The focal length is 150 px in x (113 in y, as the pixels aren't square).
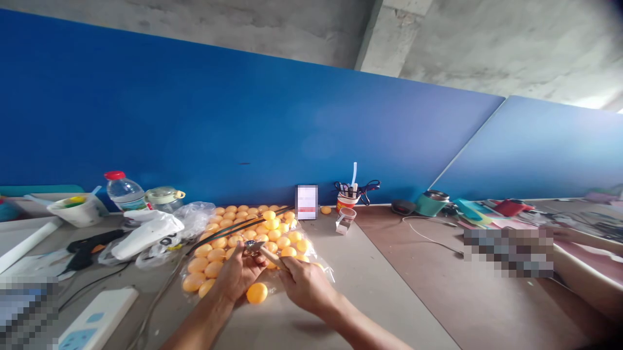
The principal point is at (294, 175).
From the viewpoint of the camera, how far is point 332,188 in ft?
1.914

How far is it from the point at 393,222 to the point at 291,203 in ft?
1.366

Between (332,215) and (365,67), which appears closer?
(332,215)

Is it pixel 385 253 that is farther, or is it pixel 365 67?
pixel 365 67

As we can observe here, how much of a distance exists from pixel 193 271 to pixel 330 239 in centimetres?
36.7

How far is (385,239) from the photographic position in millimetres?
513

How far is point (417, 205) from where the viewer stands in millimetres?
665

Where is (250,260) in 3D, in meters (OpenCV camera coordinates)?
(-0.099, 0.255, 0.349)

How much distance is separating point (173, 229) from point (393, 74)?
2.769 m

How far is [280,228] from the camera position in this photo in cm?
47.4

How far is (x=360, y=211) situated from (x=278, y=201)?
0.345 meters

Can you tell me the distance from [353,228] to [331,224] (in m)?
0.078

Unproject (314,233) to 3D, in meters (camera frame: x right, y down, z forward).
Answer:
(0.067, 0.254, 0.510)

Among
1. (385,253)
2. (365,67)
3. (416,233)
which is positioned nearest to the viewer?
(385,253)

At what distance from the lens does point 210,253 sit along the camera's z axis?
38.4 cm

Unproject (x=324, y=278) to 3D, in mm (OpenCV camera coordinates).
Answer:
(56, 255, 288)

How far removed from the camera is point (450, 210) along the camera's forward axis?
0.715 meters

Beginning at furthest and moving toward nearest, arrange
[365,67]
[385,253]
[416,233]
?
[365,67]
[416,233]
[385,253]

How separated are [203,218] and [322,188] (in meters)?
0.412

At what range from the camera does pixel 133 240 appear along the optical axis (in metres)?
0.377

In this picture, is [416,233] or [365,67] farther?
[365,67]

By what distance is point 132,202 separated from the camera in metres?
0.439

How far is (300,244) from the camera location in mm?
432
